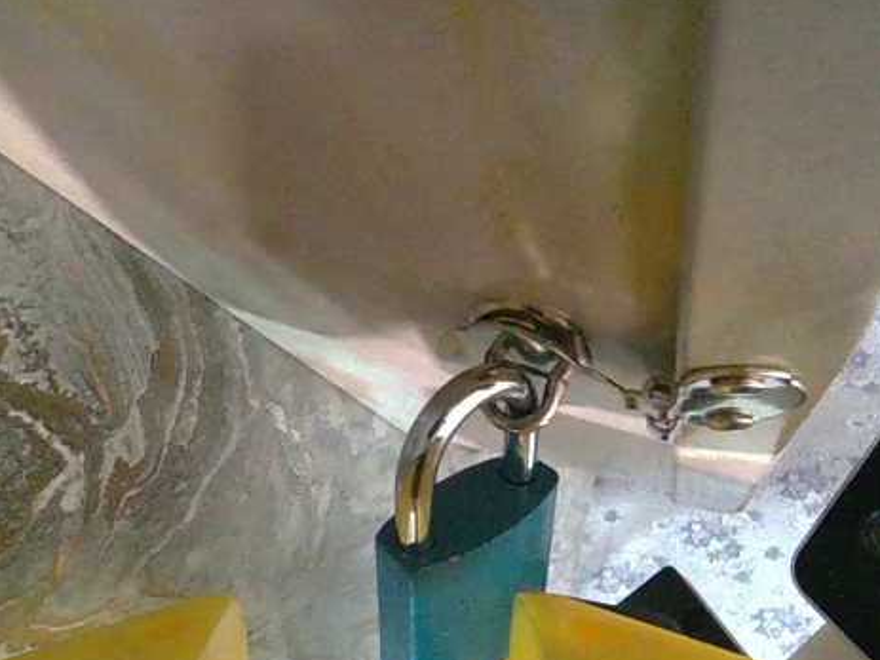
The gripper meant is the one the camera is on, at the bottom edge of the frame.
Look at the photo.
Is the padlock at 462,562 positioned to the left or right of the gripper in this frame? right
